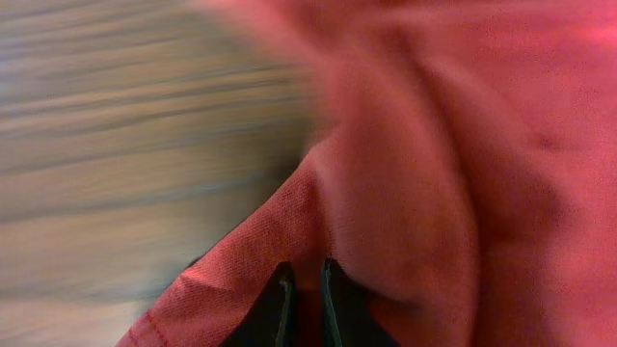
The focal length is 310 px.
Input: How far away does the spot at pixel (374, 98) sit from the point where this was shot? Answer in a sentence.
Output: Along the camera's viewing axis, the spot at pixel (374, 98) is 104 millimeters out.
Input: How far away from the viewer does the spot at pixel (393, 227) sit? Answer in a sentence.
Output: The photo places the spot at pixel (393, 227) at a depth of 98 millimeters.
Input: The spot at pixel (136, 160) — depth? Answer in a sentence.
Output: The distance between the lens and the spot at pixel (136, 160) is 105 millimeters.
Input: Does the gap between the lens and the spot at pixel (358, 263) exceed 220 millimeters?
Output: No.
